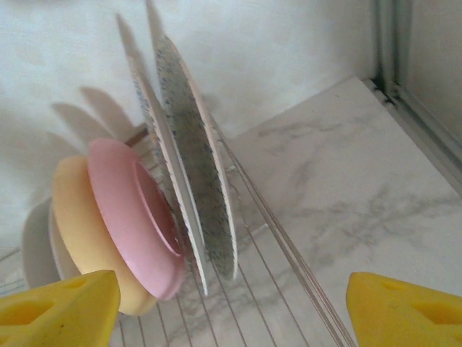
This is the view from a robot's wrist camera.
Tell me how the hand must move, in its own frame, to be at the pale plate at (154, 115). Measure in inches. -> 2.1 to the left, 1.1 up and 4.9 forward
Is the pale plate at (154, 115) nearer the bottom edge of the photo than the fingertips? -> no
